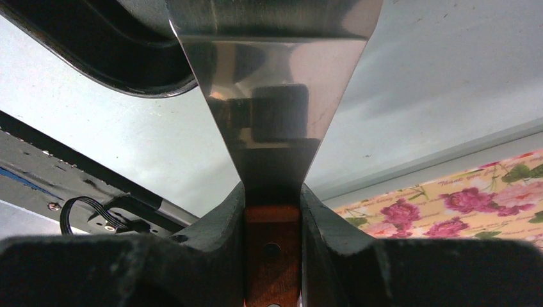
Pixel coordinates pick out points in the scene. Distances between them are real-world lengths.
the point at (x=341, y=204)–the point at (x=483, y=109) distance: 4.5 in
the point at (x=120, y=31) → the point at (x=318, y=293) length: 5.6 in
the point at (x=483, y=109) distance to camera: 6.0 in
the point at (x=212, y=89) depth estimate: 3.2 in
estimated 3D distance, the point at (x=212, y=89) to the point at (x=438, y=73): 4.7 in
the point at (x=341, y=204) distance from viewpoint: 8.7 in
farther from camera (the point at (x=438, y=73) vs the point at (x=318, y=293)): The point at (x=438, y=73)
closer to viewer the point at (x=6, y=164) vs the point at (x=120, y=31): The point at (x=120, y=31)
